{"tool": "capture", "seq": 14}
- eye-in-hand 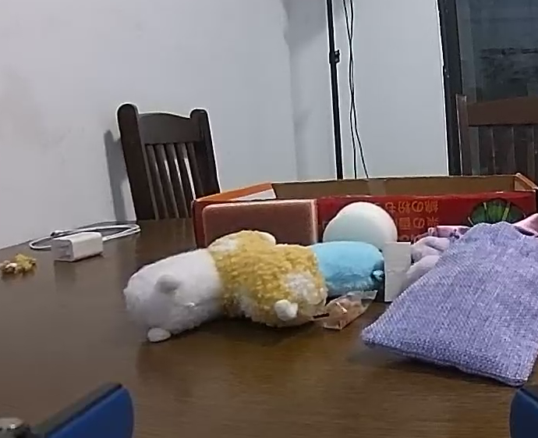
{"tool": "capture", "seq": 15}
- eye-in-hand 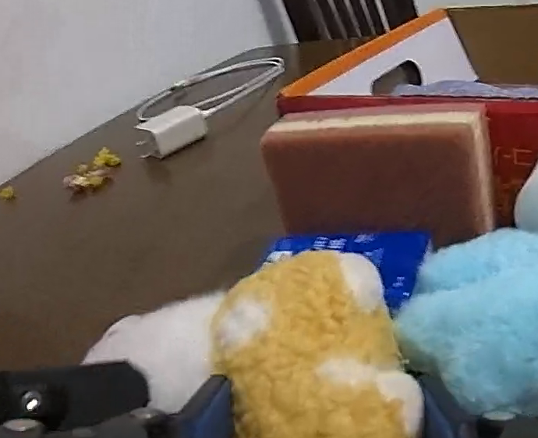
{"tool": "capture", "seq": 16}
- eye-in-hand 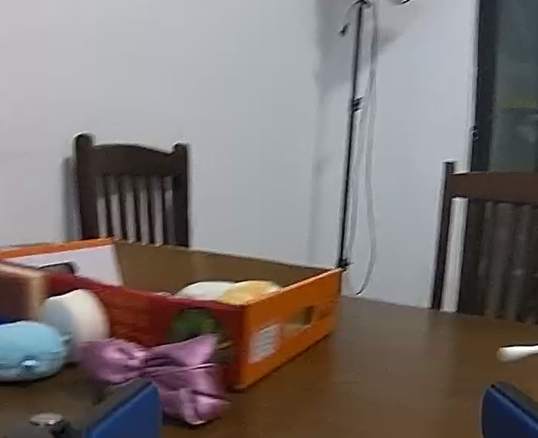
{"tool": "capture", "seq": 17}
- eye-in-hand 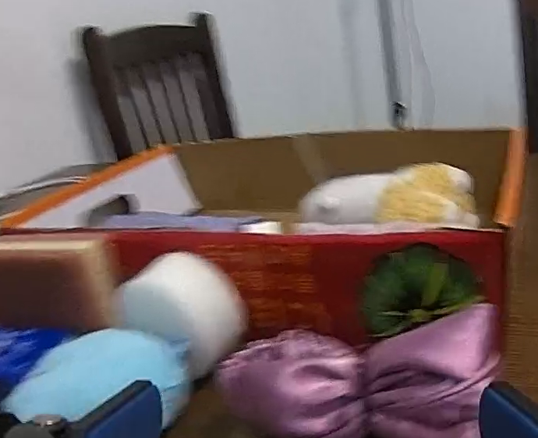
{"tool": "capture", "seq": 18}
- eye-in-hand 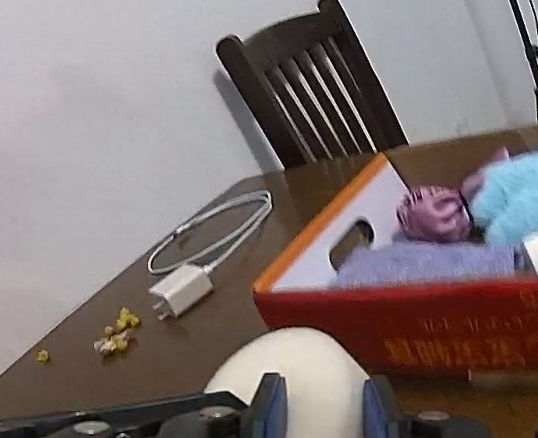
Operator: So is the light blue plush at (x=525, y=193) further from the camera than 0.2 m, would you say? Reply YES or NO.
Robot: YES
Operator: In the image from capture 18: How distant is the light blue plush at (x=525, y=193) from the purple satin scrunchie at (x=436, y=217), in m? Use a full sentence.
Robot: As the crow flies, the purple satin scrunchie at (x=436, y=217) to the light blue plush at (x=525, y=193) is 0.08 m.
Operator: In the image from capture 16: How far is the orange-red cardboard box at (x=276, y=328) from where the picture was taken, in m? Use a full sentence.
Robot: Seen from the camera, the orange-red cardboard box at (x=276, y=328) lies at a depth of 0.49 m.
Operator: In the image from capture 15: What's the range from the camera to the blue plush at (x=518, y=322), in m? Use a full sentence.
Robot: The blue plush at (x=518, y=322) has a depth from the camera of 0.16 m.
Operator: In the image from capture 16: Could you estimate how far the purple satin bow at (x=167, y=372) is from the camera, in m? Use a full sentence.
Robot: Relative to the camera, the purple satin bow at (x=167, y=372) sits at a depth of 0.38 m.
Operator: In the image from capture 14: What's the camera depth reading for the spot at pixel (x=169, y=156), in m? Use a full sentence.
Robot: Looking through the camera, the spot at pixel (x=169, y=156) is about 1.35 m away.
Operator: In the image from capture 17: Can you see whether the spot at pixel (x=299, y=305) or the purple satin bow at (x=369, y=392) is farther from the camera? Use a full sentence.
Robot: Between the spot at pixel (x=299, y=305) and the purple satin bow at (x=369, y=392), the one lying at greater depth is the spot at pixel (x=299, y=305).
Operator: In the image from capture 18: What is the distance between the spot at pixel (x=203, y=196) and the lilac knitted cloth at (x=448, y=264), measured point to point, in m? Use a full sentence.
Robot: The estimated distance from the lilac knitted cloth at (x=448, y=264) to the spot at pixel (x=203, y=196) is 0.64 m.
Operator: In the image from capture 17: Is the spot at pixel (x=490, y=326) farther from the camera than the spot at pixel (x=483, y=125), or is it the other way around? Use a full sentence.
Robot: Between the spot at pixel (x=490, y=326) and the spot at pixel (x=483, y=125), the greater distance from the camera belongs to the spot at pixel (x=483, y=125).
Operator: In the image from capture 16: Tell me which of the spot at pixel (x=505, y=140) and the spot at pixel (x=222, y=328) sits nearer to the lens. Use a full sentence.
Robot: Out of the spot at pixel (x=505, y=140) and the spot at pixel (x=222, y=328), closest to the camera is the spot at pixel (x=222, y=328).
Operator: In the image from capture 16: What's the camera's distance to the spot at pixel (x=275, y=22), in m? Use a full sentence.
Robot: The estimated depth of the spot at pixel (x=275, y=22) from the camera is 1.93 m.
